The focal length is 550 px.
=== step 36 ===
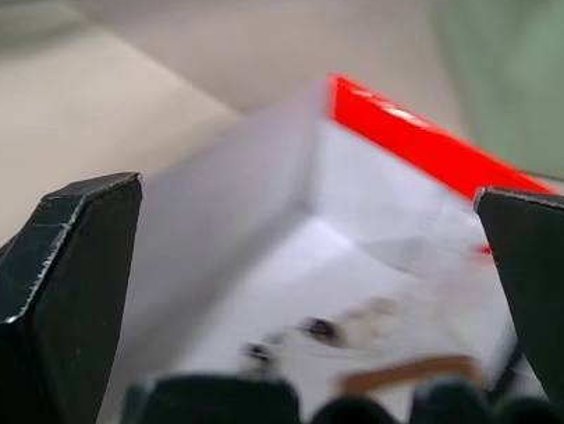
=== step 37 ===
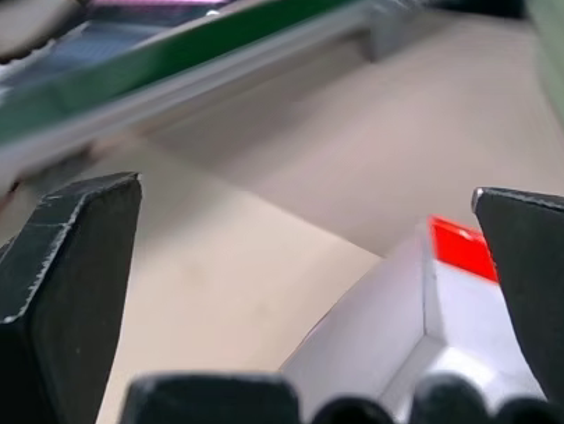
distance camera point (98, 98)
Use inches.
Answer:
Roughly 16.8 inches
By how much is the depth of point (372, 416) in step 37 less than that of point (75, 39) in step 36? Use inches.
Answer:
12.9 inches
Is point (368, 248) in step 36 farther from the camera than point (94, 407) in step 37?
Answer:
Yes
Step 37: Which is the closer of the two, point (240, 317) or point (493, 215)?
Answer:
Point (493, 215)
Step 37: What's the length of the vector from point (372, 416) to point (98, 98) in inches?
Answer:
Roughly 16.6 inches
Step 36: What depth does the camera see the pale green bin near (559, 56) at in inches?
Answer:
Roughly 12.0 inches
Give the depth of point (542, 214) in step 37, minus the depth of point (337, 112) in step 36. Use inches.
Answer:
-6.8 inches
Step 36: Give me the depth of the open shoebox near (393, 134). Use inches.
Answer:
Roughly 9.6 inches
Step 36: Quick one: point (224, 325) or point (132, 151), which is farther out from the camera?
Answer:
Point (132, 151)
